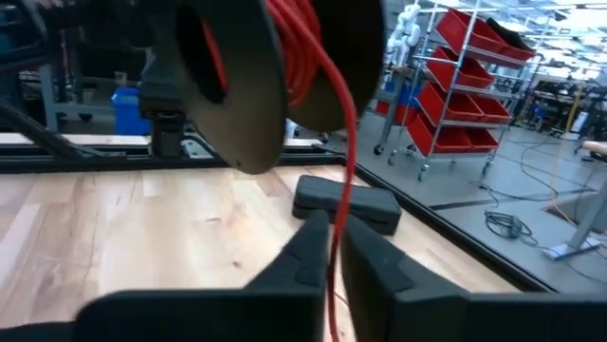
How far is the spot at pixel [173, 261] from where the picture was taken? No need to be exact. Approximately 0.32 meters.
Depth-wise, the dark round spool at [238, 86] or the spot at pixel [246, 206]: which comes first? The dark round spool at [238, 86] sits closer.
The spot at pixel [24, 149] and the spot at pixel [323, 115]: which is further from the camera? The spot at pixel [24, 149], by depth.
